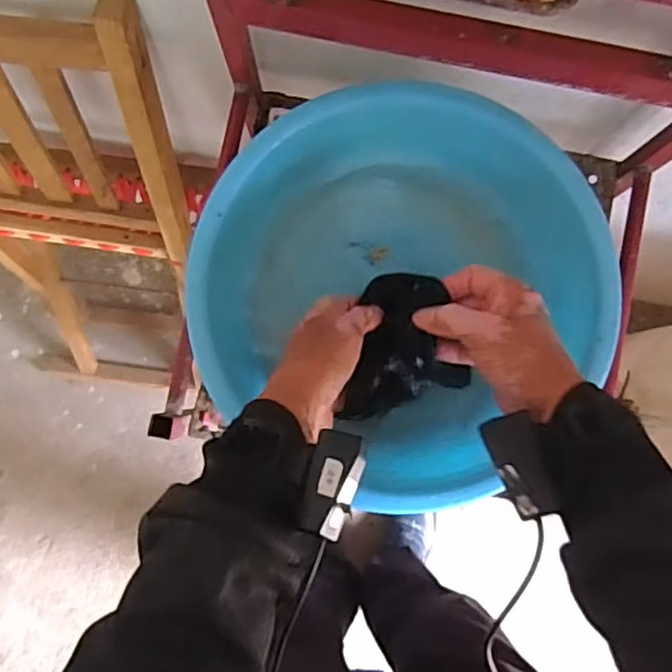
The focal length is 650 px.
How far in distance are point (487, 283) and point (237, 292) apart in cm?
23.0

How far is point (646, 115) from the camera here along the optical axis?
62.4 centimetres

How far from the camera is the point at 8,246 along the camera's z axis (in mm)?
1020

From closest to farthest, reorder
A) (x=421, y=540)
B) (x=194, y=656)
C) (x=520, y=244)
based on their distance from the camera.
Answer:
(x=194, y=656) → (x=520, y=244) → (x=421, y=540)

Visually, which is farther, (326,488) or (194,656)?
(326,488)

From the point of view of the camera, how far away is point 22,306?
4.594 ft

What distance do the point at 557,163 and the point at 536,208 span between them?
0.046 metres

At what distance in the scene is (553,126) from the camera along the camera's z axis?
2.247 feet

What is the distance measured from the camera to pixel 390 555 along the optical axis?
125.8 centimetres

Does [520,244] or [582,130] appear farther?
[582,130]

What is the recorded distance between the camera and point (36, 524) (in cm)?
139.1

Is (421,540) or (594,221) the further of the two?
(421,540)

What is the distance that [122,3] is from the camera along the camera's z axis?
0.561m

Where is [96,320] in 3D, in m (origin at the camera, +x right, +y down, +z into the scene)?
(-0.519, -0.034, 1.402)

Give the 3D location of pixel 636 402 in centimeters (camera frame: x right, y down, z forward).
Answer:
(42.4, 9.4, 91.2)

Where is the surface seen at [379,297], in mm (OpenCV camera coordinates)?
(37, -33, 561)

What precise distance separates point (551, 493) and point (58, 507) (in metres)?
1.260

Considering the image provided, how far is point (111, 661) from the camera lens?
0.322 m

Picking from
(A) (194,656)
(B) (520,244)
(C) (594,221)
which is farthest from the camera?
(B) (520,244)

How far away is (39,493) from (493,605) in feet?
3.158

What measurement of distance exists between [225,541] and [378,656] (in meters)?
0.765

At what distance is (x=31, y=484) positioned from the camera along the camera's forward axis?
1.386 metres

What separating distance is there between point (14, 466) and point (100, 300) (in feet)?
1.306
